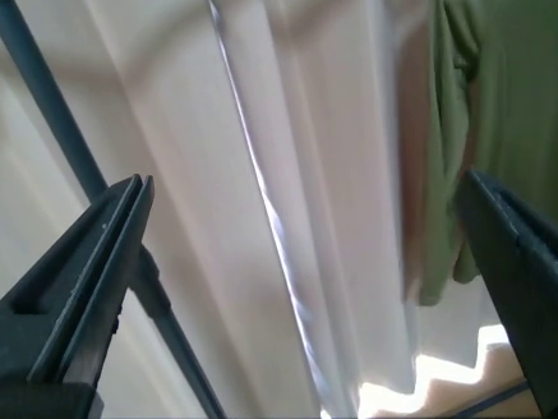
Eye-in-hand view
what's the real distance point x=127, y=81 to point x=388, y=235
Use m. -> 0.475 meters
the depth at point x=277, y=84? Use m. -> 0.462 meters
Of point x=526, y=309 and point x=388, y=235, which is a longer way from the camera? -> Point x=388, y=235
Estimate, in the real 3D scene, the distance from point x=526, y=309 to point x=479, y=88. Use m. -> 0.427 meters
What's the distance from my viewpoint to point x=294, y=285? Use m. -> 0.688 meters
How much farther than point x=479, y=88 is point x=360, y=414 from the camera? Use m. -> 0.575 meters
How far is point x=294, y=285 located from point x=360, y=414? Use m. -> 0.552 meters
Looking at this photo, what's the depth of point x=127, y=81? Use m. -> 0.483 meters
